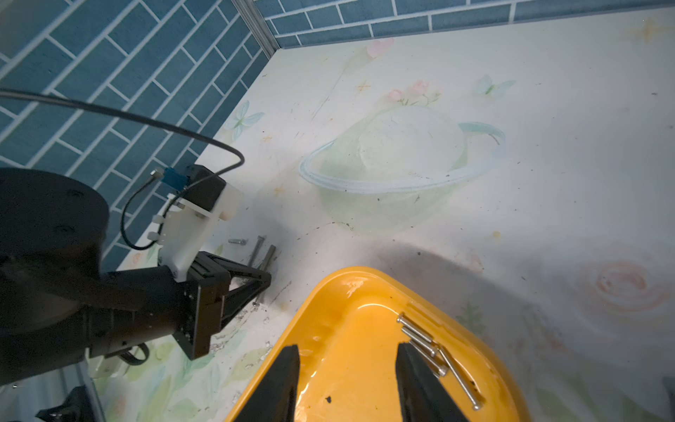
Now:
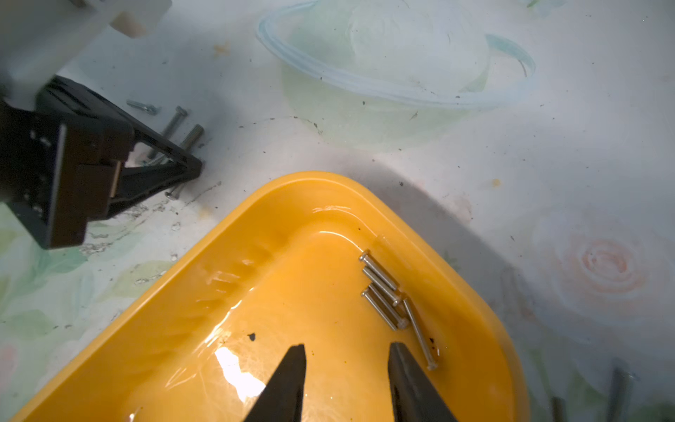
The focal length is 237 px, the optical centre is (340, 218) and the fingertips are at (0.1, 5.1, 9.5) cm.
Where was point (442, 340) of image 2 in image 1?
[478, 380]
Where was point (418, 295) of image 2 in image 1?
[449, 344]
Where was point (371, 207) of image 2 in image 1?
[388, 283]
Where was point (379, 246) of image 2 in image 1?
[410, 307]
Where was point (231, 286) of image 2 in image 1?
[308, 359]
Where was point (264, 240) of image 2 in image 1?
[326, 319]
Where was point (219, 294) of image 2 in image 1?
[301, 367]
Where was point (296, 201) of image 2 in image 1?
[341, 287]
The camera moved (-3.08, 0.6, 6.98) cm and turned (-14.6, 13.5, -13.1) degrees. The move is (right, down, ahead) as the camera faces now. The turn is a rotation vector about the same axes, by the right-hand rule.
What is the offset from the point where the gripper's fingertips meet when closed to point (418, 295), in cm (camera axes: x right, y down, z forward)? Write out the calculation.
Match in image 1: (449, 344)
Lens distortion: small
Corrected for the turn = (449, 344) rotated by (14.6, -13.5, 13.1) degrees = (360, 282)
Disparity in x = 360 - 418 = -58 px
Pixels from centre = 360 - 340 = 20 px
Depth = (focal length * move right - pixels from centre * move ahead) / disparity = (237 * (-3.08) - 20 * 6.98) / (-58) = (-729.96 - 139.6) / (-58) = -869.56 / (-58) = 15.0 cm
Right of the camera ~ 4.9 cm
Down from the camera ~ 4.5 cm
Offset = (right, down, depth) - fingertips = (4.9, 4.5, 15.0) - (0.1, 5.1, 9.5) = (4.8, -0.6, 5.5) cm
If I closed now, would that point be between the fingertips? no
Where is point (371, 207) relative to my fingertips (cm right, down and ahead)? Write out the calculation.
Match in image 1: (388, 283)
Lens distortion: small
Corrected for the turn = (388, 283) rotated by (14.6, -13.5, 13.1) degrees = (323, 223)
Disparity in x = 323 - 371 = -48 px
Pixels from centre = 323 - 340 = -17 px
Depth = (focal length * move right - pixels from centre * move ahead) / disparity = (237 * (-3.08) - (-17) * 6.98) / (-48) = (-729.96 - (-118.66)) / (-48) = -611.3 / (-48) = 12.7 cm
Right of the camera = (x - centre x) * depth / focal length = (371 - 340) * 12.7 / 237 = 1.7 cm
Down from the camera = (y - centre y) * depth / focal length = (207 - 218) * 12.7 / 237 = -0.6 cm
Offset = (right, down, depth) - fingertips = (1.7, -0.6, 12.7) - (0.1, 5.1, 9.5) = (1.6, -5.7, 3.2) cm
If I closed now, would that point be between the fingertips? no
